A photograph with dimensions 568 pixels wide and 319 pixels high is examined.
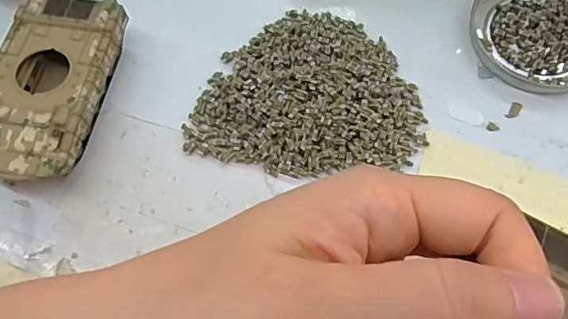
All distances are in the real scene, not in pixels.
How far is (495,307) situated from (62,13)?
0.24 metres

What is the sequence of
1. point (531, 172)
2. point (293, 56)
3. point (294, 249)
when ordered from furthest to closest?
point (293, 56) > point (531, 172) > point (294, 249)

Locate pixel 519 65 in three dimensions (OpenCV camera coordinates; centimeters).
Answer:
(13.0, -5.2, 26.8)

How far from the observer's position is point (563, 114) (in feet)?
0.84

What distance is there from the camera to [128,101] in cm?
27.2

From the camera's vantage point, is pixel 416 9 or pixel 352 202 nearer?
pixel 352 202

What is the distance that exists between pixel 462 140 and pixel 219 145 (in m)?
0.12

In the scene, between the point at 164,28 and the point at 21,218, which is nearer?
the point at 21,218

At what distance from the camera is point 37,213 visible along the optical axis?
250 millimetres

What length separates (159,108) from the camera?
273 millimetres

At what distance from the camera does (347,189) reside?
0.14 m

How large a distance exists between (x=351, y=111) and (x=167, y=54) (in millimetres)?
109

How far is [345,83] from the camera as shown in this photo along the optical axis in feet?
0.86

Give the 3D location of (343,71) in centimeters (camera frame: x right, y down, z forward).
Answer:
(3.2, -4.7, 26.7)

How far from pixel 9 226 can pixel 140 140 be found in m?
0.07

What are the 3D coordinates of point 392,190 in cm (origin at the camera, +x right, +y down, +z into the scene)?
(3.0, 0.8, 13.7)

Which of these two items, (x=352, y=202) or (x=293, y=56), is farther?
(x=293, y=56)

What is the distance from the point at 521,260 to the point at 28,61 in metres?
0.24

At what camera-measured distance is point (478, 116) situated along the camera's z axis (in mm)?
259

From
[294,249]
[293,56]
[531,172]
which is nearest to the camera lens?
[294,249]

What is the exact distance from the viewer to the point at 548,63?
0.874ft

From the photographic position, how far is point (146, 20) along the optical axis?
0.29 meters

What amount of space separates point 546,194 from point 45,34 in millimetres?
260
